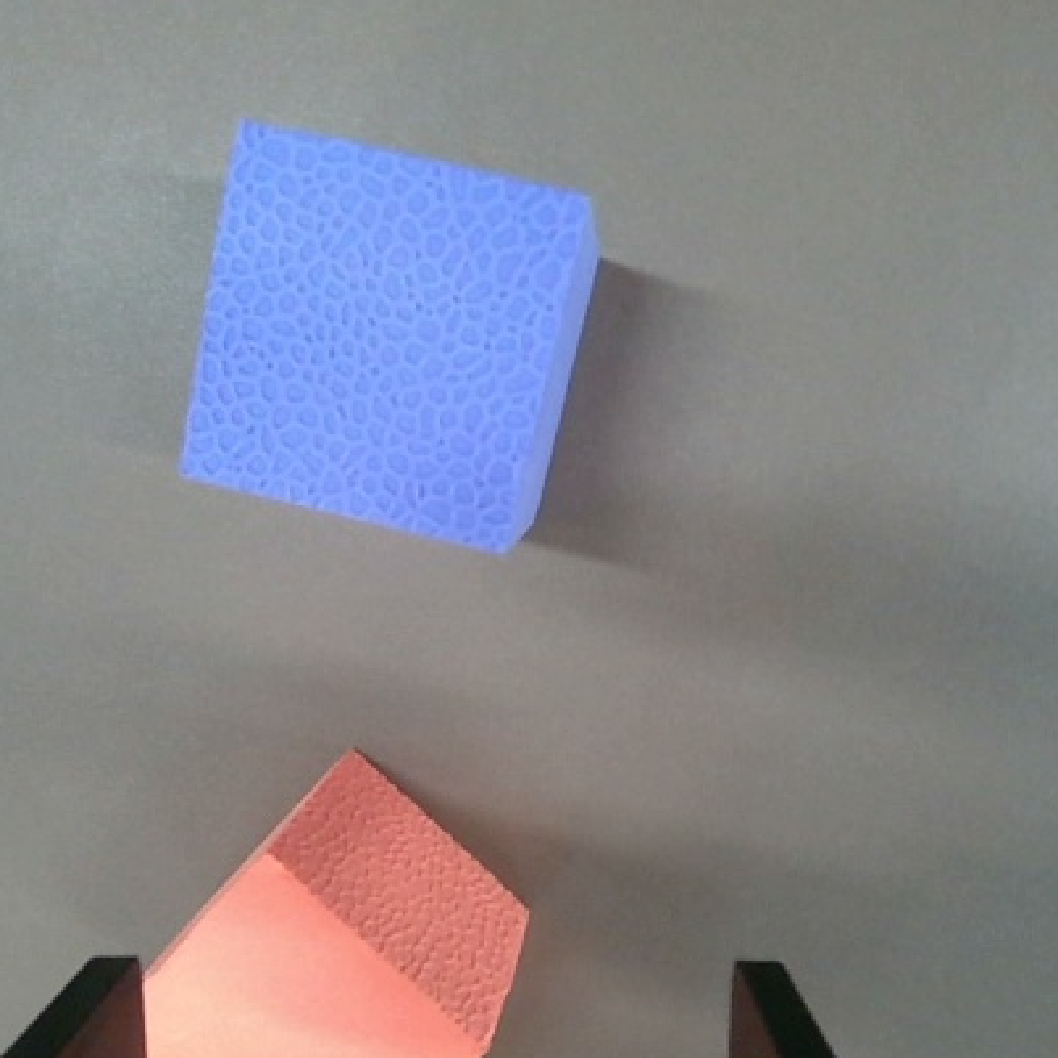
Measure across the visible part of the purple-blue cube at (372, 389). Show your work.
Physical size ≈ 5.9 cm
Endpoints: (343, 515), (426, 159)
Apparent size = √((426 − 343)² + (515 − 159)²) = 366 px
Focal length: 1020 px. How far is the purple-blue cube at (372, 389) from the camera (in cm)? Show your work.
Depth = focal length × physical size ÷ apparent size = 1020 × 5.9 ÷ 366 = 16.4 cm
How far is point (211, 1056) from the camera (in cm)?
20.0
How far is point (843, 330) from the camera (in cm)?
21.6
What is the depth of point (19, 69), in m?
0.224
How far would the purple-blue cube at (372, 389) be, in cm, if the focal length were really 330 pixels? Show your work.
Depth = focal length × physical size ÷ apparent size = 330 × 5.9 ÷ 366 = 5.3 cm
